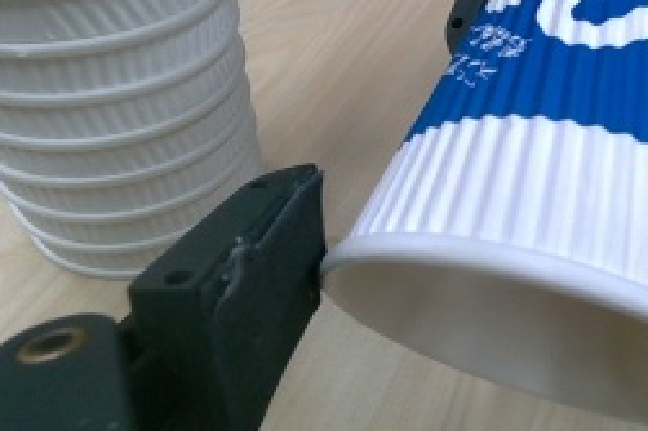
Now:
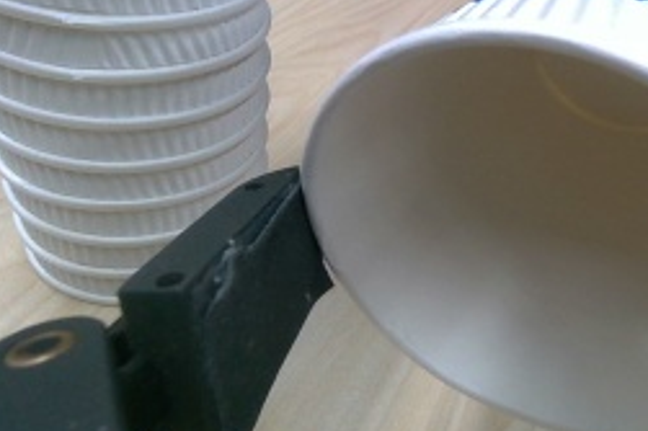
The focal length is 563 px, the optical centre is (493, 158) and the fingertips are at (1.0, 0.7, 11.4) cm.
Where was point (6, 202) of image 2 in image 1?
out of view
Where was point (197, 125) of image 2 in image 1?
[167, 91]
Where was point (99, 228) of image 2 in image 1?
[87, 205]
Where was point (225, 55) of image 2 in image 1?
[183, 13]
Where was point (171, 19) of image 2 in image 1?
out of view
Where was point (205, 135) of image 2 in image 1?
[177, 101]
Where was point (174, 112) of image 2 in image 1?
[138, 79]
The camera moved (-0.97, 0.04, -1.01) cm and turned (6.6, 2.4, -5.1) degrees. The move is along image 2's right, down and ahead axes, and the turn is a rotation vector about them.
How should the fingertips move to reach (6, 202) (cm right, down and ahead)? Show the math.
Same point in image 1: out of view, so can't triangulate
Depth by eye ≈ 20.8 cm
Right of the camera ≈ -18.2 cm
Down from the camera ≈ 1.7 cm
From the fingertips = (right, down, depth) − fingertips = (-18.2, 1.7, 20.8) − (1.0, 0.7, 11.4) = (-19.2, 1.0, 9.4) cm
Would the fingertips close on that exact spot? no
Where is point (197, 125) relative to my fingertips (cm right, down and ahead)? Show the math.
Same point in image 1: (167, 91)
Lens distortion: small
Without the rotation = (167, 91) rotated by (-6.6, -2.4, 5.1) degrees = (143, 125)
Disparity in x = 143 − 197 = -54 px
Pixels from centre = 143 − 493 = -350 px
Depth = (focal length × move right − pixels from centre × move ahead) / disparity = (563 × (-0.97) − (-350) × (-1.01)) / (-54) = (-546.11 − 353.5) / (-54) = -899.61 / (-54) = 16.7 cm
Right of the camera = (x − centre x) × depth / focal length = (197 − 493) × 16.7 / 563 = -8.8 cm
Down from the camera = (y − centre y) × depth / focal length = (125 − 158) × 16.7 / 563 = -1.0 cm
From the fingertips = (right, down, depth) − fingertips = (-8.8, -1.0, 16.7) − (1.0, 0.7, 11.4) = (-9.8, -1.7, 5.3) cm
Would the fingertips close on that exact spot? no
